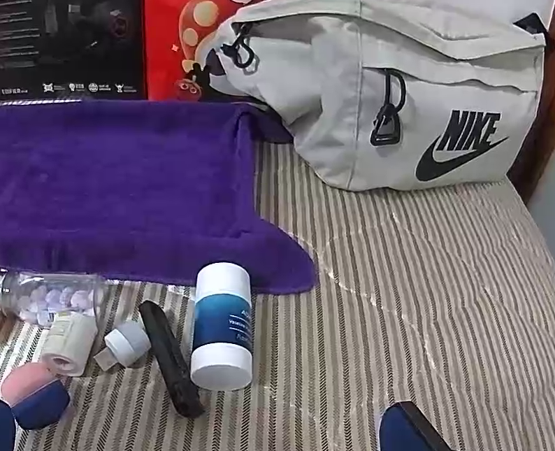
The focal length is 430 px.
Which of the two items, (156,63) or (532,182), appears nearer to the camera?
(156,63)

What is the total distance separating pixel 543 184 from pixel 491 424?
1.620 ft

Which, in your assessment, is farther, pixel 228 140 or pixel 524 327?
pixel 228 140

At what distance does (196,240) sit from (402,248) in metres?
0.18

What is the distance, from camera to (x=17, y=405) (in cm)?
18.9

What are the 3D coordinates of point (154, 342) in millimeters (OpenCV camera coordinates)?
(-73, 70, 244)

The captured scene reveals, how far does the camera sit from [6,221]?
0.31 m

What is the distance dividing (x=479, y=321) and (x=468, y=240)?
0.331 feet

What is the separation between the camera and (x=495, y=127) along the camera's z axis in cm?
41.0

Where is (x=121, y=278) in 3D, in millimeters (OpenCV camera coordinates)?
(-111, 37, 291)

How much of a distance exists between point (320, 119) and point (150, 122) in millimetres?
175

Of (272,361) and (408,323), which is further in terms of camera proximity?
(408,323)

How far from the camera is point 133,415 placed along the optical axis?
222 millimetres

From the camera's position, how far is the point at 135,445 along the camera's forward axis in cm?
20.7

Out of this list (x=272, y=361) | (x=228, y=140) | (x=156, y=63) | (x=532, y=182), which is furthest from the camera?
(x=532, y=182)

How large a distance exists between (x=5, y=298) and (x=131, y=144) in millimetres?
225

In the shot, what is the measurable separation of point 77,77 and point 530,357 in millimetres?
567

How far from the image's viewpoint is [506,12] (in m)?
0.52

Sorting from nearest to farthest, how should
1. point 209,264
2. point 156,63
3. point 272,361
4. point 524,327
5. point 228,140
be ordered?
point 272,361
point 209,264
point 524,327
point 228,140
point 156,63

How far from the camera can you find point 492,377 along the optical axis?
0.28 meters

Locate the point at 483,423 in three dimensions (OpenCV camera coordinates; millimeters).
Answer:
(150, 129, 253)

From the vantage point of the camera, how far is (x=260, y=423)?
0.763 feet

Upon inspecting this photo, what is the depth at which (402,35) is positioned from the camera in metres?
0.35
